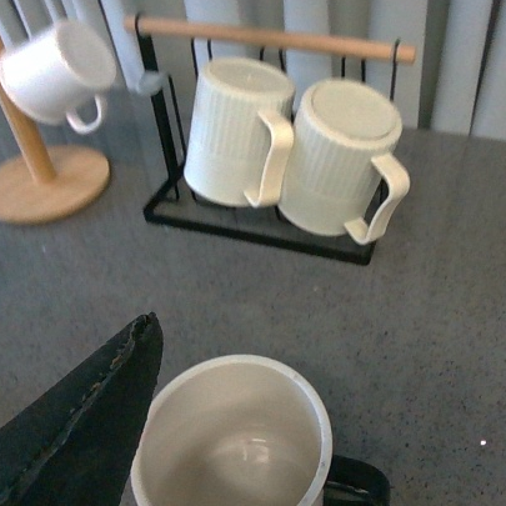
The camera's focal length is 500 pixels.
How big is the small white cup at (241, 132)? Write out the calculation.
Actual size ≈ 12.2 cm
Opposite edges: (231, 205), (252, 60)
Size in the image = √((252 − 231)² + (205 − 60)²) = 147 px
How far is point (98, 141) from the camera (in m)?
0.621
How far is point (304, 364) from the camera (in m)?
0.370
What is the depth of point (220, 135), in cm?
38.1
